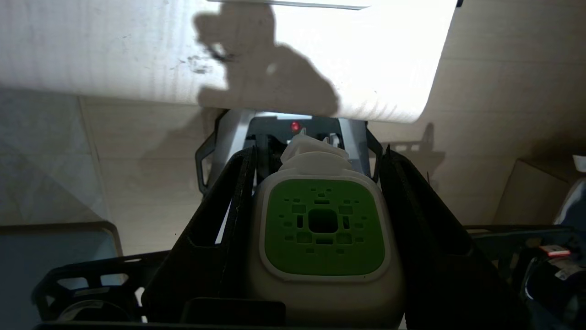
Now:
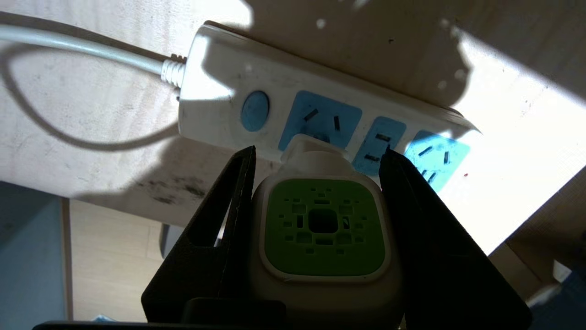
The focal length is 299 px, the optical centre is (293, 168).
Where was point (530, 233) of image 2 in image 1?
[546, 146]
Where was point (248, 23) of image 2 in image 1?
out of view
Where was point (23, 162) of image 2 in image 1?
[110, 63]
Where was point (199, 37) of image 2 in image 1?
out of view
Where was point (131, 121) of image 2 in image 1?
[168, 11]
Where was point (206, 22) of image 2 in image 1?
out of view
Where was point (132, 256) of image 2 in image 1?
hidden
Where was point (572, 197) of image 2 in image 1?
[572, 98]
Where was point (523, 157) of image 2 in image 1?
out of view
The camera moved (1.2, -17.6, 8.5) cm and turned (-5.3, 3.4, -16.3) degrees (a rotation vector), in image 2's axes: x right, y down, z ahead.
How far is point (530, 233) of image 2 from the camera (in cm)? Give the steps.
Match in image 1: (546, 146)
Lens distortion: small
Corrected for the turn = (546, 146) rotated by (5.3, -3.4, 16.3) degrees = (517, 187)
Disparity in y = 187 - 233 = -46 px
Pixels from centre = 187 - 168 = 19 px
Depth = (focal length * move down - pixels from centre * move ahead) / disparity = (299 * (-17.6) - 19 * 8.5) / (-46) = (-5262.4 - 161.5) / (-46) = -5423.9 / (-46) = 117.9 cm
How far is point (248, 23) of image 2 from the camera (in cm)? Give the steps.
Match in image 1: out of view, so can't triangulate
Depth ≈ 16.0 cm
